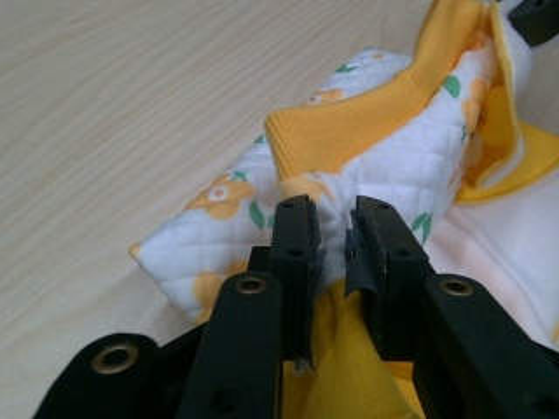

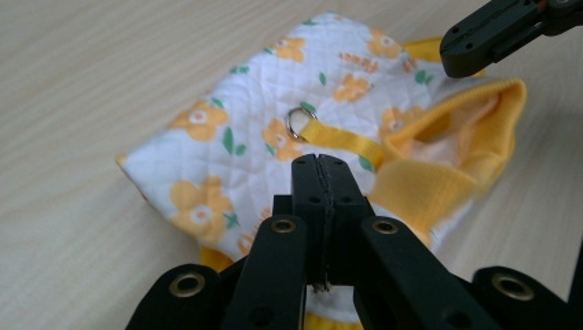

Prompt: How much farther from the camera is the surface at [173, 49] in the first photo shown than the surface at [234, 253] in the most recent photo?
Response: 6.2 inches.

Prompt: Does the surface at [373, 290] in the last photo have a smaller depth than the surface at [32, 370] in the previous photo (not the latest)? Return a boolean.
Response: True

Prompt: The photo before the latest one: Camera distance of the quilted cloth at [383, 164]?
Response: 4.4 inches.

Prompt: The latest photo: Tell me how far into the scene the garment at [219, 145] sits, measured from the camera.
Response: 5.5 inches.

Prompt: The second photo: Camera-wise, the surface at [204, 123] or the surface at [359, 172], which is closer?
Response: The surface at [204, 123].

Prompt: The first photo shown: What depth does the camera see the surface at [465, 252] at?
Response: 7.3 inches.

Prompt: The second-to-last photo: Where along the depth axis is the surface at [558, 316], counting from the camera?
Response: 6.7 inches.

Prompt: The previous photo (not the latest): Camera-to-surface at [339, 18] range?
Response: 11.6 inches.

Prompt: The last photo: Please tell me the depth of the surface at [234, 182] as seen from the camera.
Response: 5.2 inches.

